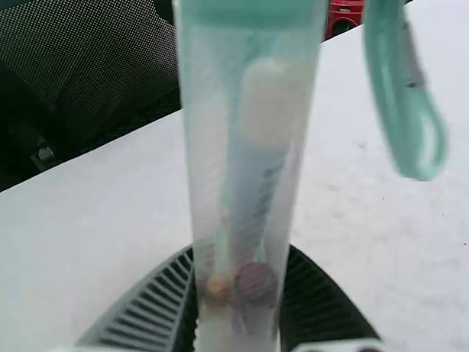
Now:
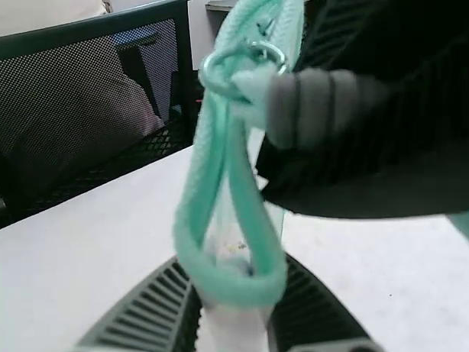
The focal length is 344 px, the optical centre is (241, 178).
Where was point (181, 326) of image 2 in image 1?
on the gripper
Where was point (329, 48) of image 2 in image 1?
moved
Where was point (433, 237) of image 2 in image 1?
out of view
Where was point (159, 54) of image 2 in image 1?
out of view
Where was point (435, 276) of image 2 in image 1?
out of view
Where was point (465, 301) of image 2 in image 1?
out of view
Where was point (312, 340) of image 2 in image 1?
on the gripper
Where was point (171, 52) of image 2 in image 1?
out of view
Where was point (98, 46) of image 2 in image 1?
out of view
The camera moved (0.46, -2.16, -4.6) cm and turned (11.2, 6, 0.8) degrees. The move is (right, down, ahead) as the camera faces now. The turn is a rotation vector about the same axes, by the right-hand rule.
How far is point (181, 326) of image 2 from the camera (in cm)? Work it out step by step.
In image 1: it moves with the camera, so can't triangulate
Depth ≈ 8.7 cm
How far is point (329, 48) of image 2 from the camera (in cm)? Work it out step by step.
In image 1: it moved, so can't triangulate
Depth ≈ 7.9 cm
